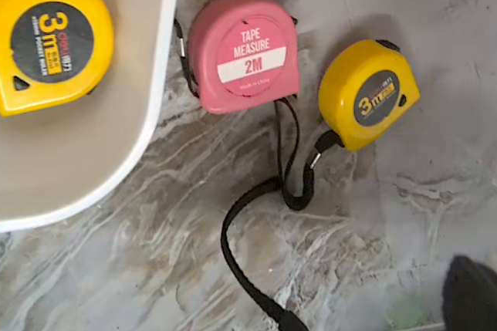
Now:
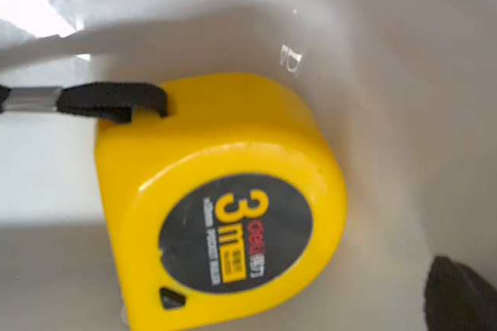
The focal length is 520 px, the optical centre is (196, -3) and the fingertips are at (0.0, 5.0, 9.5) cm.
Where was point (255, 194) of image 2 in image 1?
[60, 15]
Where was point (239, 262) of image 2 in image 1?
[56, 60]
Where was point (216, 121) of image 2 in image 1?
out of view
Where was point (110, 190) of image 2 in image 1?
out of view
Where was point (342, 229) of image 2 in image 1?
[113, 43]
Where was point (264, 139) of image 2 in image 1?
out of view
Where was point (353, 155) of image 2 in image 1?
[120, 8]
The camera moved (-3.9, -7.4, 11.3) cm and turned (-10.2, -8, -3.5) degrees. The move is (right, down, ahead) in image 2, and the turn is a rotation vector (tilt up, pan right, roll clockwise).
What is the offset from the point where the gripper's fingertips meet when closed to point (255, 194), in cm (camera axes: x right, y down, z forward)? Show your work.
In image 1: (60, 15)
Lens distortion: small
Corrected for the turn = (60, 15) rotated by (10.2, 8, 3.5) degrees = (136, -84)
Parallax in y = -84 - 194 = -278 px
Pixels from centre = -84 - (-3) = -81 px
Depth = (focal length * move down - pixels from centre * move ahead) / parallax = (520 * (-7.4) - (-81) * 11.3) / (-278) = (-3848 - (-915.3)) / (-278) = -2932.7 / (-278) = 10.5 cm
Right of the camera ~ 1.2 cm
Down from the camera ~ 3.7 cm
Offset = (right, down, depth) - fingertips = (1.2, 3.7, 10.5) - (0.0, 5.0, 9.5) = (1.2, -1.3, 1.0) cm
Is that point where the fingertips would close? no
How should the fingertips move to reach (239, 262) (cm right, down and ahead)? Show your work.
In image 1: (56, 60)
Lens distortion: small
Corrected for the turn = (56, 60) rotated by (10.2, 8, 3.5) degrees = (131, -40)
Parallax in y = -40 - 262 = -302 px
Pixels from centre = -40 - (-3) = -37 px
Depth = (focal length * move down - pixels from centre * move ahead) / parallax = (520 * (-7.4) - (-37) * 11.3) / (-302) = (-3848 - (-418.1)) / (-302) = -3429.9 / (-302) = 11.4 cm
Right of the camera ~ 0.9 cm
Down from the camera ~ 5.4 cm
Offset = (right, down, depth) - fingertips = (0.9, 5.4, 11.4) - (0.0, 5.0, 9.5) = (0.9, 0.4, 1.9) cm
Is that point where the fingertips would close? maybe
